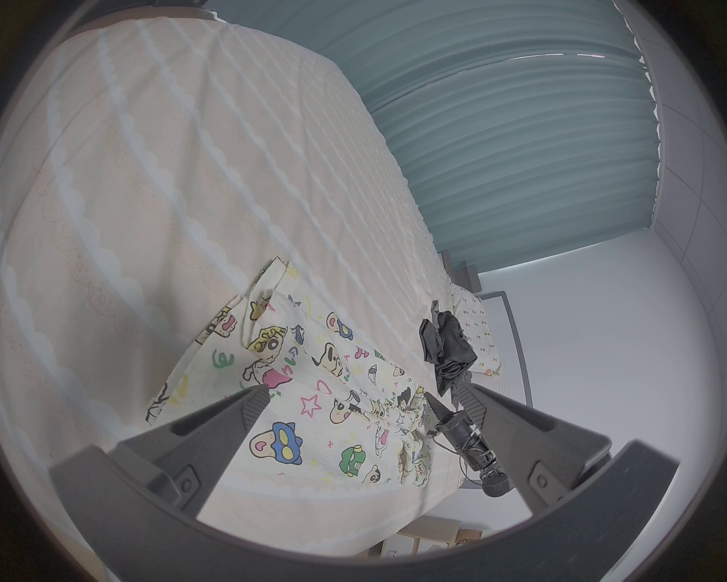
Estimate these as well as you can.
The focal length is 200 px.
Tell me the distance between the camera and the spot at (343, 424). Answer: 20.7 centimeters.
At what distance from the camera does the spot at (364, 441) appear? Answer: 22.8 centimeters.
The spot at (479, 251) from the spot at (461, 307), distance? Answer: 70.4 centimeters.
